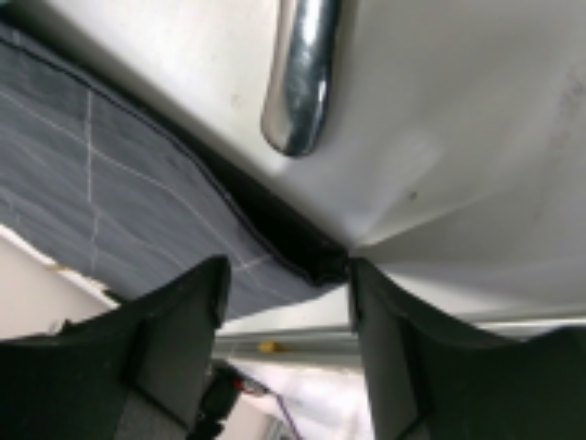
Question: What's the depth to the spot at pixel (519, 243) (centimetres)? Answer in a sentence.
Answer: The estimated depth of the spot at pixel (519, 243) from the camera is 10.3cm.

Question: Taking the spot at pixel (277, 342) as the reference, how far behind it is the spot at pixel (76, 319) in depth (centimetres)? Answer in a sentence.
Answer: The range offset of the spot at pixel (76, 319) beyond the spot at pixel (277, 342) is 37.3cm.

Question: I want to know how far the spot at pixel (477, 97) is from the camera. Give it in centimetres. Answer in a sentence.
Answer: The spot at pixel (477, 97) appears at a camera distance of 7.7cm.

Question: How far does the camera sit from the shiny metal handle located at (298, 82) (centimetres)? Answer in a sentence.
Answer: The shiny metal handle located at (298, 82) appears at a camera distance of 9.2cm.

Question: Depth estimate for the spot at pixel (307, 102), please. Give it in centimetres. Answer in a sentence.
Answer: From the look of it, the spot at pixel (307, 102) is 9.4cm from the camera.

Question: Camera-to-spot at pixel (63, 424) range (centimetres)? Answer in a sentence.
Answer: Along the camera's viewing axis, the spot at pixel (63, 424) is 5.6cm out.

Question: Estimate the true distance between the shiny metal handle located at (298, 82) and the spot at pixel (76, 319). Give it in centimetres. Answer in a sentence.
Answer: In the real scene, the shiny metal handle located at (298, 82) and the spot at pixel (76, 319) are separated by 85.5cm, point to point.

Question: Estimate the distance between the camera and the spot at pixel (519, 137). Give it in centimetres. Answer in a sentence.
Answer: The spot at pixel (519, 137) appears at a camera distance of 7.9cm.

